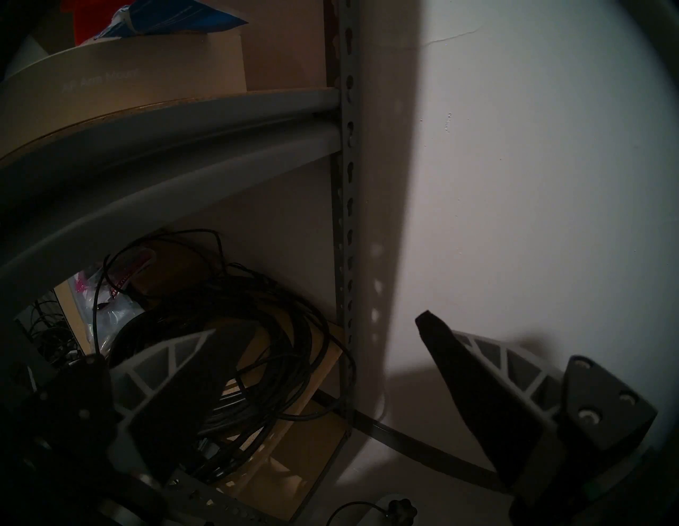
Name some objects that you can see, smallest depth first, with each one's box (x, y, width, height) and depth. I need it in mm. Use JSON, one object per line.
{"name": "grey metal shelving unit", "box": [0, 0, 359, 524], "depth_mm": 104}
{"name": "coiled black cable", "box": [94, 229, 262, 254], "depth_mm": 405}
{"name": "clear plastic bag", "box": [68, 247, 87, 109], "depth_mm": 437}

